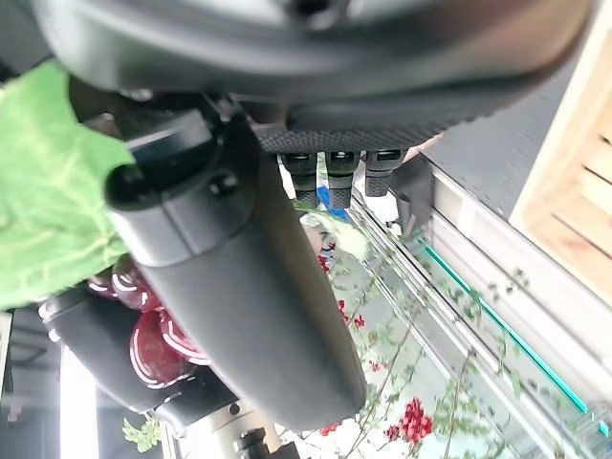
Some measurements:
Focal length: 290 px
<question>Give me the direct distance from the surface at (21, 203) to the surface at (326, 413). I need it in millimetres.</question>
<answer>Around 103 millimetres, point to point.</answer>
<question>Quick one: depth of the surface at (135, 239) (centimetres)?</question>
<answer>Its depth is about 5.2 centimetres.</answer>
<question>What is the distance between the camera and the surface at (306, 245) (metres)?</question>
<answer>The surface at (306, 245) sits about 0.070 metres away.</answer>
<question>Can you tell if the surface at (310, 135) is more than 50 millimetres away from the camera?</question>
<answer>yes</answer>
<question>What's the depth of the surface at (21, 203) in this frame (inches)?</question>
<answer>Close to 3.0 inches.</answer>
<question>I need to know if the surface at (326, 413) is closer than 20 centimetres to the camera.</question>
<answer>yes</answer>
